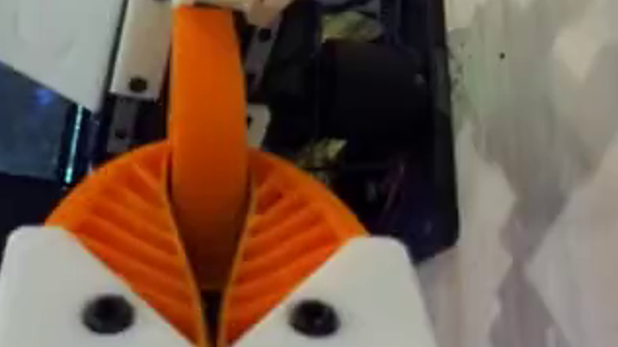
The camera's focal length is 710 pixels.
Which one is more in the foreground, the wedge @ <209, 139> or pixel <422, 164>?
The wedge @ <209, 139>.

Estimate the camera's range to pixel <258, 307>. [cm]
15.1 cm.

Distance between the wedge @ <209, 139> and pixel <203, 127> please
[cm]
0.3 cm.

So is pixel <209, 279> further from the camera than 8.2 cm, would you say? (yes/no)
Yes.

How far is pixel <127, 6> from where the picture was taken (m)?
0.260 m.

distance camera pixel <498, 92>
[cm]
39.4 cm.

